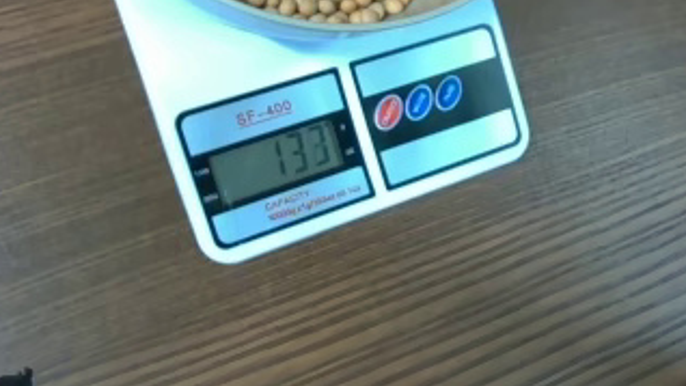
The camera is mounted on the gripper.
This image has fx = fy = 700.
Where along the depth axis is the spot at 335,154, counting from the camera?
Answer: Estimated at 0.291 m.
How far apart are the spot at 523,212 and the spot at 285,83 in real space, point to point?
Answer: It comes to 0.126 m.
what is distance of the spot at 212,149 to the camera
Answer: Close to 0.276 m.
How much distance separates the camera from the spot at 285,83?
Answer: About 0.283 m from the camera.
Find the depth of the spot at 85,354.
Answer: 0.279 m from the camera.
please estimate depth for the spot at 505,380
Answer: About 0.317 m.
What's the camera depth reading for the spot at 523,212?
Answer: Its depth is about 0.324 m.
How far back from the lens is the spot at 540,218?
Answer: 0.326 m.
